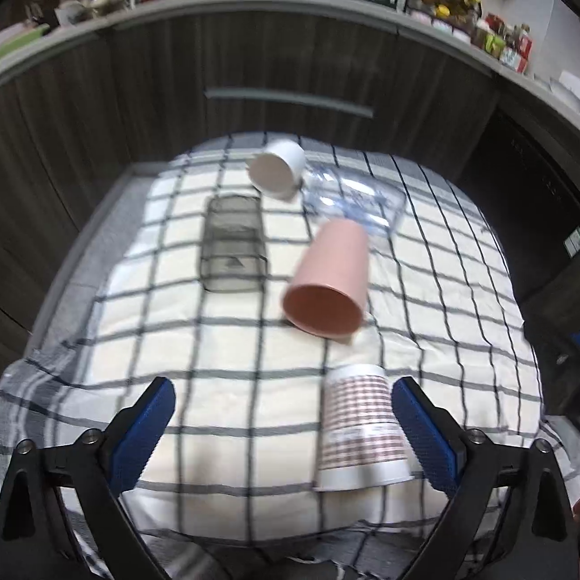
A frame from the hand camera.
If the photo were a map with north at the top, would the pink cup near column 325, row 296 be north of the white cup near column 275, row 171?
no
Cutting away the image from the top down, is the pink cup near column 325, row 296 gone before the white cup near column 275, row 171?
no
